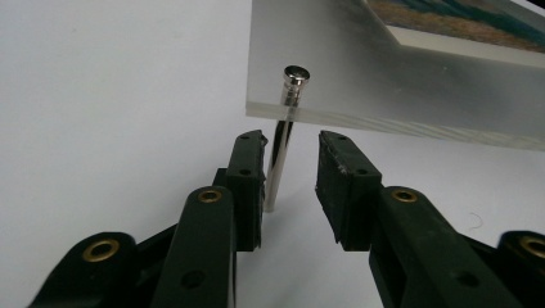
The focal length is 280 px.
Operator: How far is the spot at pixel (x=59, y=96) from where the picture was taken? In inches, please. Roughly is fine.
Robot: 6 inches
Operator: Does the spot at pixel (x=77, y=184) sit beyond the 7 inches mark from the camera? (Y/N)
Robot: N
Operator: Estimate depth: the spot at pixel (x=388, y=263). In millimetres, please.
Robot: 71 millimetres
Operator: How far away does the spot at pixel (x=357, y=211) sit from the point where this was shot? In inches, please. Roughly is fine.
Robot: 3 inches
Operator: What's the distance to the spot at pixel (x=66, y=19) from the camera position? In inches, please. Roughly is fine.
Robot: 7 inches
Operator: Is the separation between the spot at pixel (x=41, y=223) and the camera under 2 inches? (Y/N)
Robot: N
